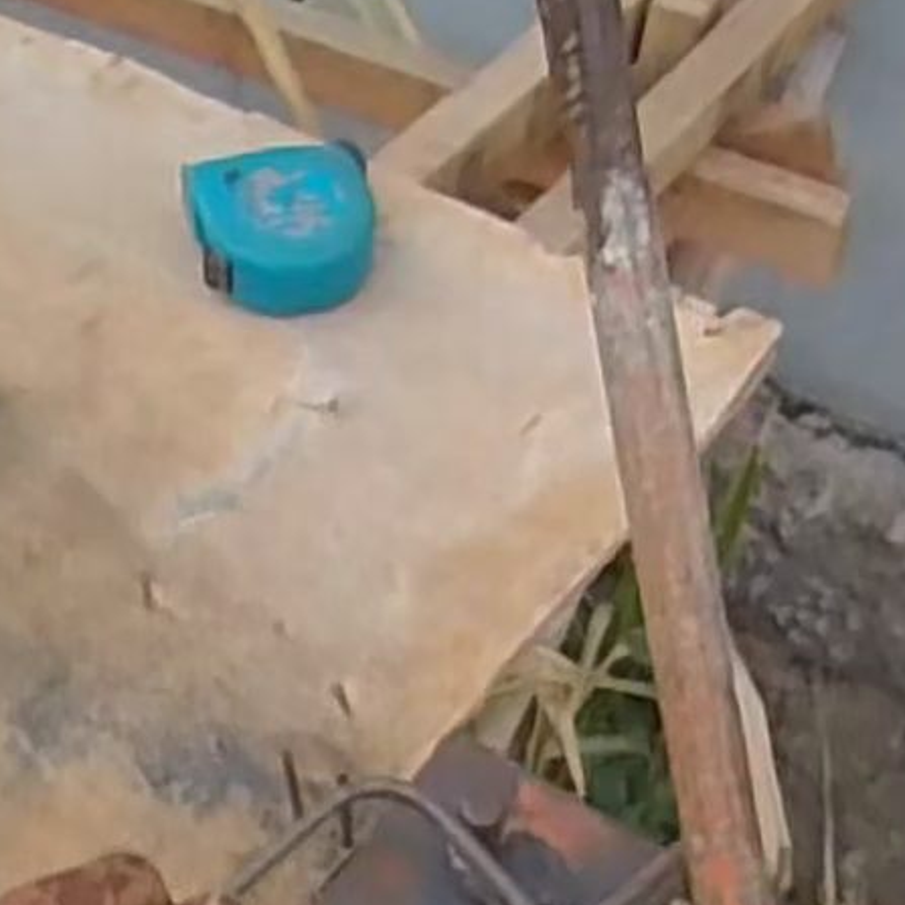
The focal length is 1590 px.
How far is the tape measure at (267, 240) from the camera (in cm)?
71.1
